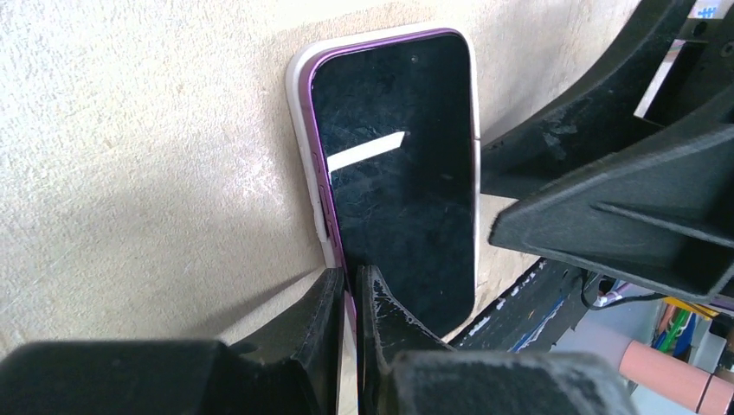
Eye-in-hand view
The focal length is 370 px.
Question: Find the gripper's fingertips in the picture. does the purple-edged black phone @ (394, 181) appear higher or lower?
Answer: higher

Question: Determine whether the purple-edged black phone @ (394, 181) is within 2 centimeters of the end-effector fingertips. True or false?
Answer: false

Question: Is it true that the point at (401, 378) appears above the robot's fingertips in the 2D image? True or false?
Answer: false

